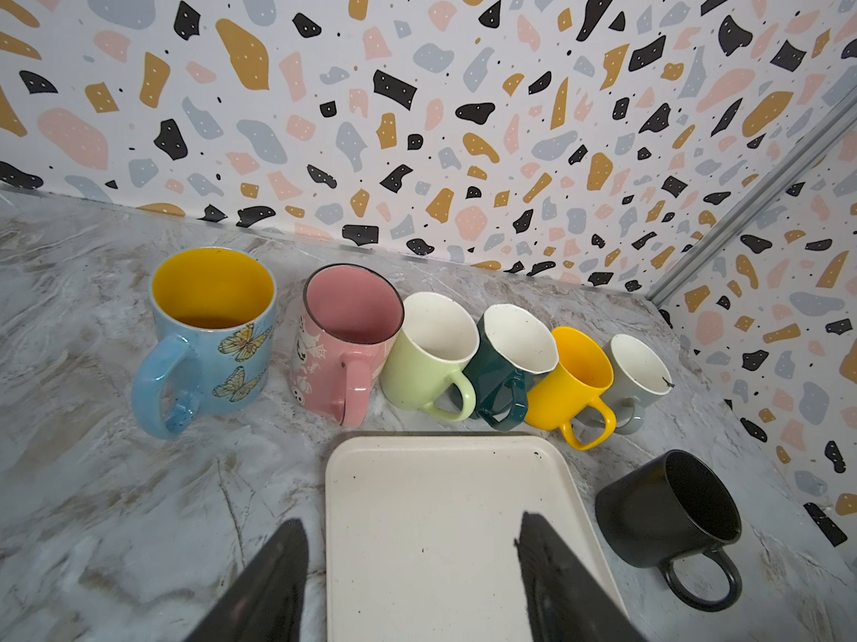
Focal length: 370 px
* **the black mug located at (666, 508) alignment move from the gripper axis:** 23.3 cm right, then 20.3 cm down
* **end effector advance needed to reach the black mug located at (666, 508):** 17.1 cm
